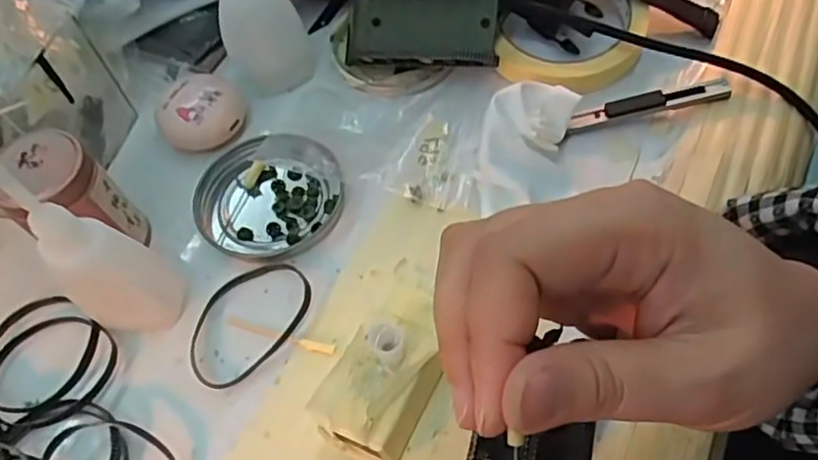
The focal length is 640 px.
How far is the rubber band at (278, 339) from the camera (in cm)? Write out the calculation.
Opposite edges: (298, 269), (193, 375)
Actual span ≈ 7.3 cm
Span in pixels = sqrt((298 - 193)^2 + (375 - 269)^2) = 149 px
Distance = focal length * actual span / span in pixels = 640 * 7.3 / 149 = 31.4 cm
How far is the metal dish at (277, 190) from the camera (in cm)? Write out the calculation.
Opposite edges: (192, 198), (343, 198)
Actual span ≈ 8.2 cm
Span in pixels = 343 - 192 = 151 px
Distance = focal length * actual span / span in pixels = 640 * 8.2 / 151 = 34.8 cm
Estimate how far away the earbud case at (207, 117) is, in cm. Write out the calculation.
Opposite edges: (155, 113), (247, 113)
Actual span ≈ 5.3 cm
Span in pixels = 247 - 155 = 92 px
Distance = focal length * actual span / span in pixels = 640 * 5.3 / 92 = 36.9 cm
